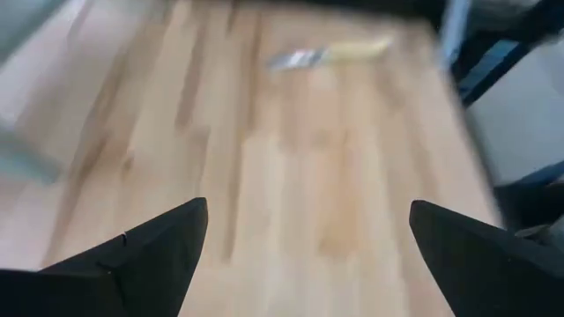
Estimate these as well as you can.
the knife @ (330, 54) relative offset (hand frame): 63 millimeters to the right, 61 millimeters up and 393 millimeters forward.
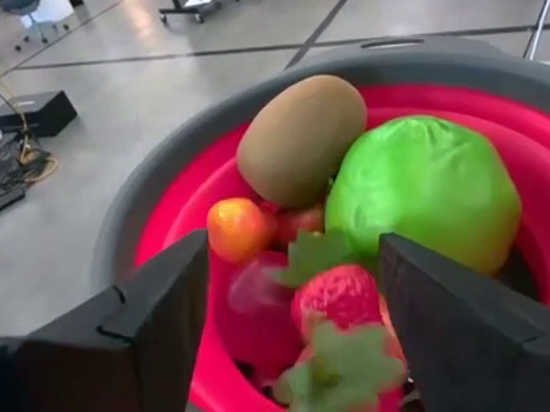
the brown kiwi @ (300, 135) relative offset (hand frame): 10 millimeters to the right, 3 millimeters up and 97 millimeters forward.
